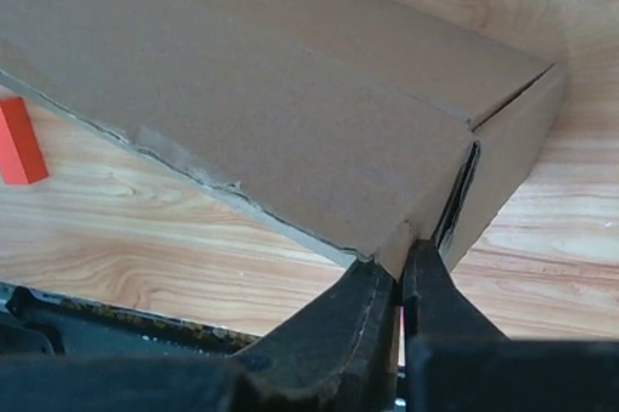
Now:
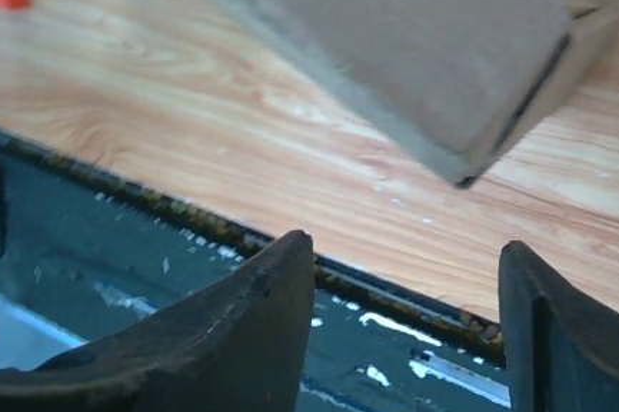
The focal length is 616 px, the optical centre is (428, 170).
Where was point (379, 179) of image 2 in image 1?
hidden
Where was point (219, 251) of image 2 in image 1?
hidden
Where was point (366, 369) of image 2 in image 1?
out of view
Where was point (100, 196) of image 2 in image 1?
[146, 337]
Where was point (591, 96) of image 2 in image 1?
[568, 148]
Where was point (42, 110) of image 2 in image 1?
[79, 267]
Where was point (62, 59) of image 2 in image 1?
[85, 217]
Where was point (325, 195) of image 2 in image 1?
hidden
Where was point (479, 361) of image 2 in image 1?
out of view
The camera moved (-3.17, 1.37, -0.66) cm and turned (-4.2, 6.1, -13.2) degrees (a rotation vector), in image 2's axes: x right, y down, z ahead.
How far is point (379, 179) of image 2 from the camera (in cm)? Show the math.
Same point in image 1: hidden, so can't triangulate
Depth ~ 29.0 cm
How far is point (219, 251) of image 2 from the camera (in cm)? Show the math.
Same point in image 1: hidden, so can't triangulate
Depth ~ 34.7 cm
